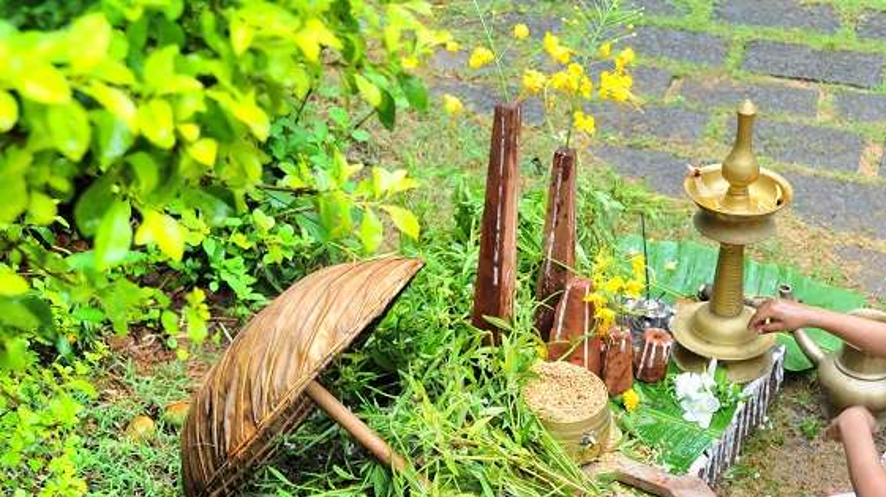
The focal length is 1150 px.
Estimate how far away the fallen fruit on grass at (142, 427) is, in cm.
277.7
